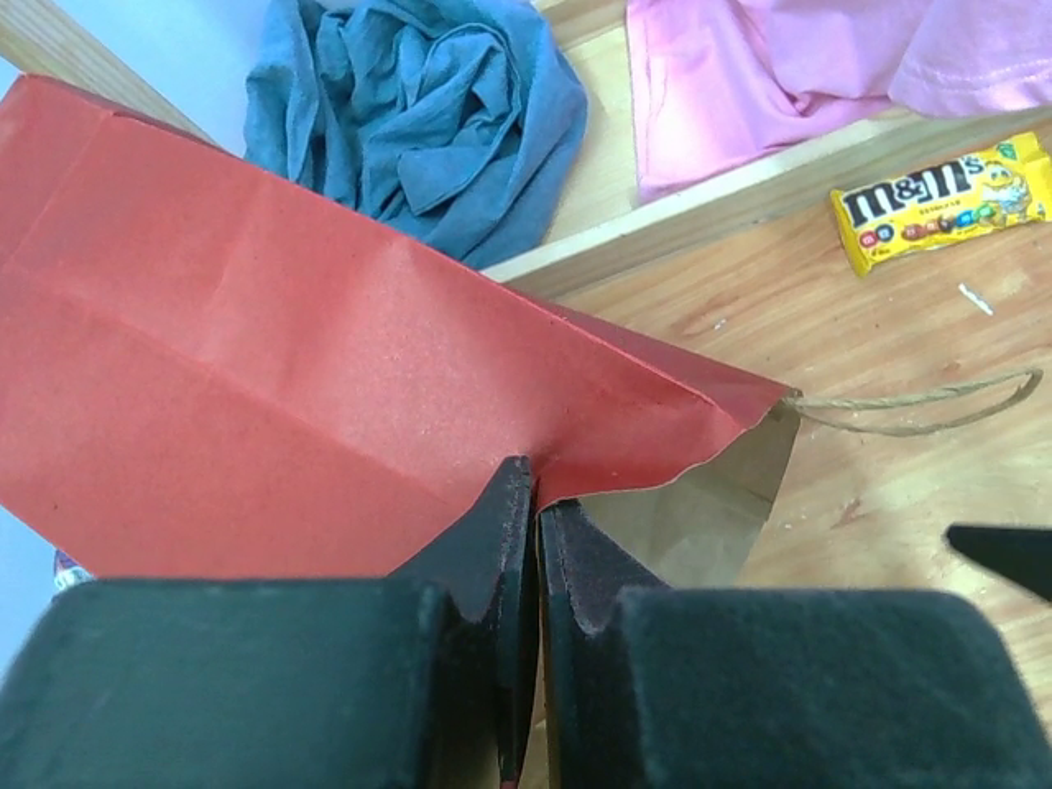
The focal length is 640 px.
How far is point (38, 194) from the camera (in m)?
0.200
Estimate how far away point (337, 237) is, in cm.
17.5
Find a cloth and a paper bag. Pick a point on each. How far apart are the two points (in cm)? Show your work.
Cloth: at (433, 115), depth: about 45.2 cm
Paper bag: at (253, 385), depth: about 17.1 cm
Gap across the image: about 19.7 cm
Depth gap = 45.2 - 17.1 = 28.1 cm
Distance = sqrt(gap across the image^2 + depth gap^2) = sqrt(19.7^2 + 28.1^2) = 34.3 cm
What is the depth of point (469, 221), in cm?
45.4
